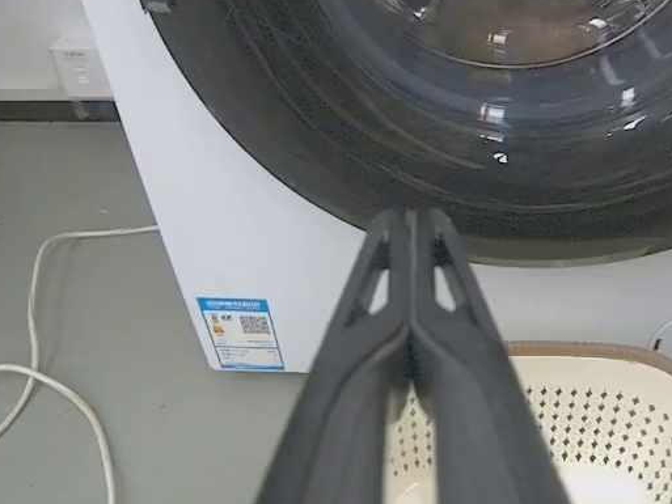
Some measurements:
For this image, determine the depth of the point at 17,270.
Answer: 92.7 cm.
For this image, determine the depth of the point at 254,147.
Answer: 45.9 cm.
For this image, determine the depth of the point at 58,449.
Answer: 70.7 cm.
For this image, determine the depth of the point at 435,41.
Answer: 44.3 cm.
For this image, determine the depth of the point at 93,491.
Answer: 66.5 cm.
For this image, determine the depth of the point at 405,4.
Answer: 42.9 cm.
